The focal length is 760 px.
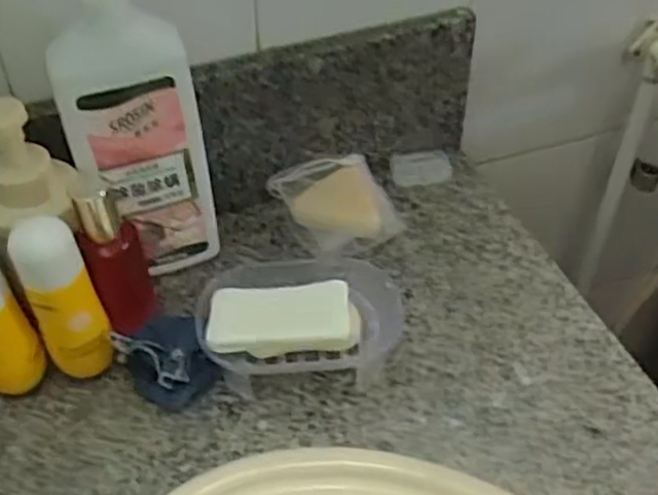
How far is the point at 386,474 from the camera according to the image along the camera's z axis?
532 millimetres

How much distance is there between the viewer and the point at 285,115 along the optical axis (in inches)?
26.29

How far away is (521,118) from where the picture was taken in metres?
0.801

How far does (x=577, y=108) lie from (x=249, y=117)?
370 mm

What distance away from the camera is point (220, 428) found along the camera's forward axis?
1.862 feet

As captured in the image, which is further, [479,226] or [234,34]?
[479,226]

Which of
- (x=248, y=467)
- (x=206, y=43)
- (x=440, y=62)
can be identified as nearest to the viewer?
(x=248, y=467)

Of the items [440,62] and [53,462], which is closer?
[53,462]

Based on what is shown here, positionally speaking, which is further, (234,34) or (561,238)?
(561,238)

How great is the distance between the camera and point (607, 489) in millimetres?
532

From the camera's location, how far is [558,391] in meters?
0.587

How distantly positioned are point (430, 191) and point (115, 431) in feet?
1.189

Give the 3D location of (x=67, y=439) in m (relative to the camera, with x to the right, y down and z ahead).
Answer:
(-0.195, 0.143, 0.562)

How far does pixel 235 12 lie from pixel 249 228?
0.635 ft

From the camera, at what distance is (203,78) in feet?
2.032

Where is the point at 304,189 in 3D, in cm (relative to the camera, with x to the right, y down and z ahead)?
(-2.2, -5.2, 69.3)

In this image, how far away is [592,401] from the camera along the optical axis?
1.907ft

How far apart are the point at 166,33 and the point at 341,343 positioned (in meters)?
0.258

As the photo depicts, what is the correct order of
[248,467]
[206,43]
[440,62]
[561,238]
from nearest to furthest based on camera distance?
[248,467]
[206,43]
[440,62]
[561,238]

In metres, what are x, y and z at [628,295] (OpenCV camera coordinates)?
(0.430, 0.069, 1.101)

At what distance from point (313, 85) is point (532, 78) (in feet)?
0.814

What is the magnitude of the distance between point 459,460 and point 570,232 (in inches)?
20.35

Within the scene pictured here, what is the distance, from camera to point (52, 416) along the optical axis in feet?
1.883
